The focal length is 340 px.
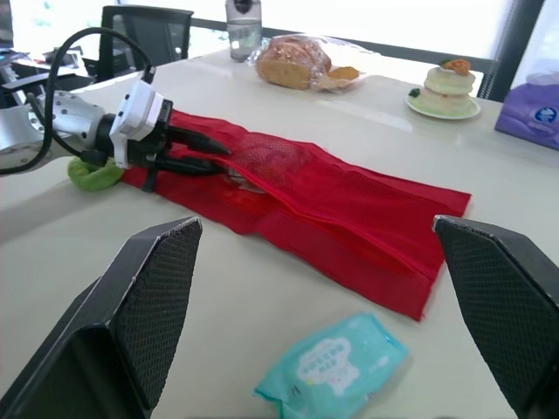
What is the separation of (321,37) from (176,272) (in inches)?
30.83

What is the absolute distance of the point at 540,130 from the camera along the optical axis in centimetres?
48.1

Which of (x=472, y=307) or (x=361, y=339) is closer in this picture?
(x=472, y=307)

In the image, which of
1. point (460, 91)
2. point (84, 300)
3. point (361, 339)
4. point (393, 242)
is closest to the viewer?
point (84, 300)

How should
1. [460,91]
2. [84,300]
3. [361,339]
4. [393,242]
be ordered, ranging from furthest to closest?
1. [460,91]
2. [393,242]
3. [361,339]
4. [84,300]

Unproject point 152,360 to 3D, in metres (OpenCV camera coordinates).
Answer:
(-0.026, 0.030, 0.068)

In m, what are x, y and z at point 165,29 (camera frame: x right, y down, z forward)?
(-0.371, -0.579, 1.079)

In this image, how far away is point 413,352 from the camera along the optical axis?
0.24 meters

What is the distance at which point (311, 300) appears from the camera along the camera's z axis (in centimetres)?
28.3

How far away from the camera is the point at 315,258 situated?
314mm

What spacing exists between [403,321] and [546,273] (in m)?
0.21

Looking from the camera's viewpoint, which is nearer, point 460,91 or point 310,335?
point 310,335

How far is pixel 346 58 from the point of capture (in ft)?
2.48

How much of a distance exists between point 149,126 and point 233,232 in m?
0.14

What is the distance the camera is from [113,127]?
0.34m

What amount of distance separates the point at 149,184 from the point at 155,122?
0.274ft

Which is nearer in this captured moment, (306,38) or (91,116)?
(91,116)

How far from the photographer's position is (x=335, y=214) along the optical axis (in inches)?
13.97

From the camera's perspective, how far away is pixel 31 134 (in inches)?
13.38

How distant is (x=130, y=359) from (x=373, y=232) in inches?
11.65

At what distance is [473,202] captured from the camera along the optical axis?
1.250 ft

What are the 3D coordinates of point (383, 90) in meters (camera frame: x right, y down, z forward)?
(0.199, -0.235, 0.664)

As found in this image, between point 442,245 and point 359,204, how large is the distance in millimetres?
274
